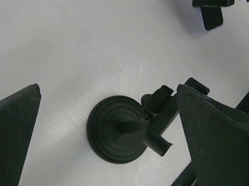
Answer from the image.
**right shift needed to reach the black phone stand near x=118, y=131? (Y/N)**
Y.

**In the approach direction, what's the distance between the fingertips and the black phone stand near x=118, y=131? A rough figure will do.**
Looks like 0.07 m.

